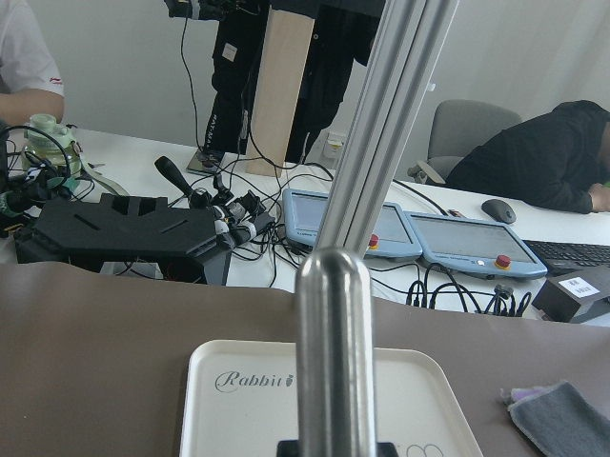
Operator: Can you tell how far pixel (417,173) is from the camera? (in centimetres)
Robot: It's 187.8 cm away.
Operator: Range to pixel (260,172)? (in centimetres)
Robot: Estimated at 115.4 cm.
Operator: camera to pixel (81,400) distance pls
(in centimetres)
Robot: Around 42.7 cm.
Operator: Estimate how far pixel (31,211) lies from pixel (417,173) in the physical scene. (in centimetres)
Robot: Estimated: 149.4 cm.
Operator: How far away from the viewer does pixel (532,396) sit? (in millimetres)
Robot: Maybe 548 mm.
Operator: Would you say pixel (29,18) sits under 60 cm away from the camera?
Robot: no
